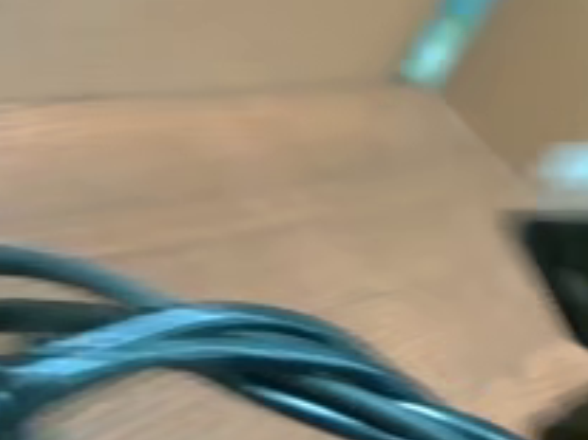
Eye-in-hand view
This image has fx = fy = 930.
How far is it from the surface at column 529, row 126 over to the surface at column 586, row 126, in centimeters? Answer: Approx. 7.3cm.
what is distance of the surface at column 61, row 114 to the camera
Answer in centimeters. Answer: Approx. 77.5cm.
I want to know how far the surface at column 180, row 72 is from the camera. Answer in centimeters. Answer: Approx. 85.0cm.
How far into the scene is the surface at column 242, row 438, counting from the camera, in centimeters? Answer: Approx. 60.3cm.
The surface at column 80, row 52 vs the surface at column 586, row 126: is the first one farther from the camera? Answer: No.
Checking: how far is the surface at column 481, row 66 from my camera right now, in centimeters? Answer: Approx. 105.9cm.
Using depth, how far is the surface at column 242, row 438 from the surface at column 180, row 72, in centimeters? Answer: Approx. 37.1cm.
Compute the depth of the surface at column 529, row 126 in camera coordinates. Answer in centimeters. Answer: Approx. 102.0cm.
